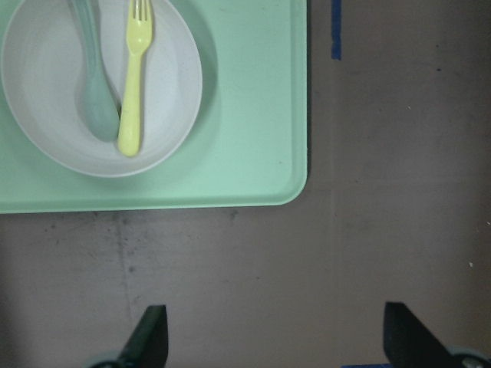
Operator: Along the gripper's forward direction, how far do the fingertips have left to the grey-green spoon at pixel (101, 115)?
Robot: 219 millimeters
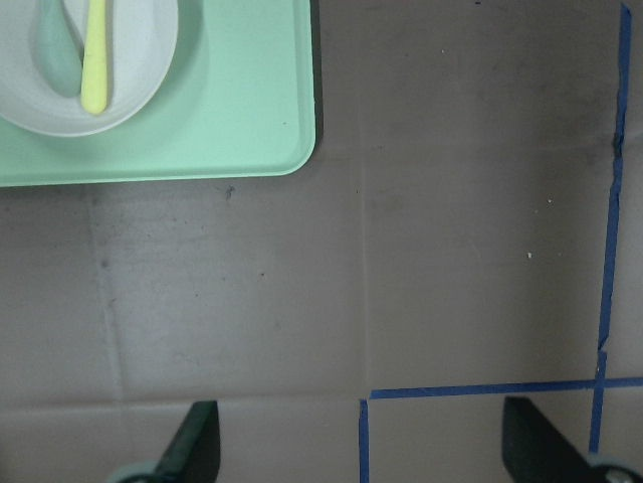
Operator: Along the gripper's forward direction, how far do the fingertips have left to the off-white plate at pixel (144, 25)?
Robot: 253 millimeters
